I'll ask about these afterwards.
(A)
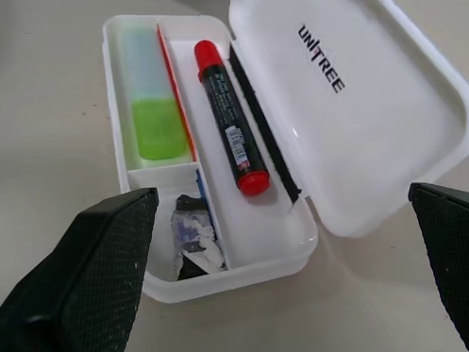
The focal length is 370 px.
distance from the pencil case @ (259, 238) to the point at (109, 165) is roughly 3.6 inches
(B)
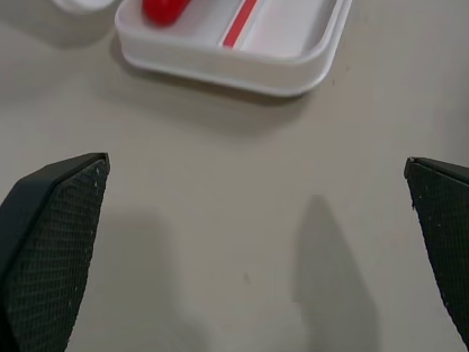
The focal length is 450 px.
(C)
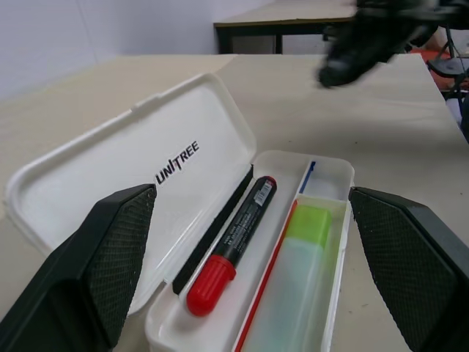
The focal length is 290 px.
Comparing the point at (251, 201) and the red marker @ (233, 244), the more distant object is the point at (251, 201).
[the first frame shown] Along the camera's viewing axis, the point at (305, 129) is 8.0 inches out.
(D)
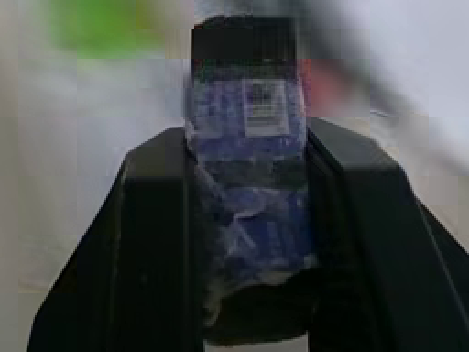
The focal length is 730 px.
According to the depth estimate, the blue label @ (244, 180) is 3.2 inches from the camera.
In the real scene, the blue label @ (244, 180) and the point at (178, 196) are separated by 0.5 inches, point to point.
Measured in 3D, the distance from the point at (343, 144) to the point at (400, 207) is 0.6 inches.
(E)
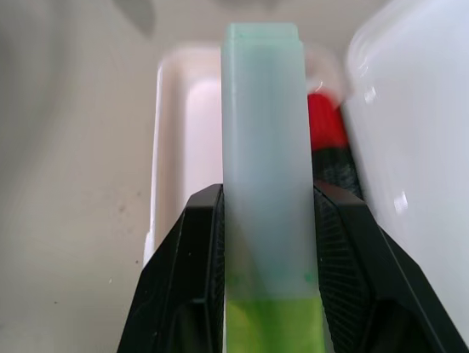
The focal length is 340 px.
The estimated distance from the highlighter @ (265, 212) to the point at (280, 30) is 2.3 inches.
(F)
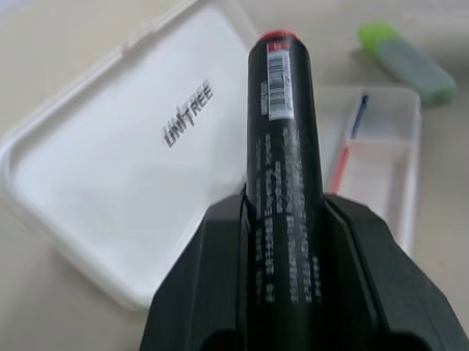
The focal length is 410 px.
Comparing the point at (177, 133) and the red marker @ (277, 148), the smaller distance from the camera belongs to the red marker @ (277, 148).
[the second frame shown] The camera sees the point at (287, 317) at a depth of 4.9 inches.
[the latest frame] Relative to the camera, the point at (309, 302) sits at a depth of 2.8 inches.
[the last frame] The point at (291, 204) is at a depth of 3.3 inches.
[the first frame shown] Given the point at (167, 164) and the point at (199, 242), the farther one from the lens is the point at (167, 164).
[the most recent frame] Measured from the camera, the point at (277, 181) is 3.5 inches away.
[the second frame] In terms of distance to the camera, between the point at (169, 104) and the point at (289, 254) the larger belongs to the point at (169, 104).
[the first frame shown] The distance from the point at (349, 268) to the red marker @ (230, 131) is 3.7 inches.
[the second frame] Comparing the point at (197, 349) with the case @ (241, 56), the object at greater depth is the case @ (241, 56).
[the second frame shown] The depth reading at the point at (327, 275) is 5.1 inches.
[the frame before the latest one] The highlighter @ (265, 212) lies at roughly 3.5 inches from the camera.
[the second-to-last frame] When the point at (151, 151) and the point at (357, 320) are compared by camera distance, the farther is the point at (151, 151).
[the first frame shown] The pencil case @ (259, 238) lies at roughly 7.3 inches from the camera.
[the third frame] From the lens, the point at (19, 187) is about 5.0 inches away.
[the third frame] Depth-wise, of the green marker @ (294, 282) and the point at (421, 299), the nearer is the point at (421, 299).
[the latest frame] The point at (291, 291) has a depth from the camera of 2.8 inches.
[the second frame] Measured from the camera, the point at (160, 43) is 6.2 inches away.
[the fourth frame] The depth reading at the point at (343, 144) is 3.3 inches.
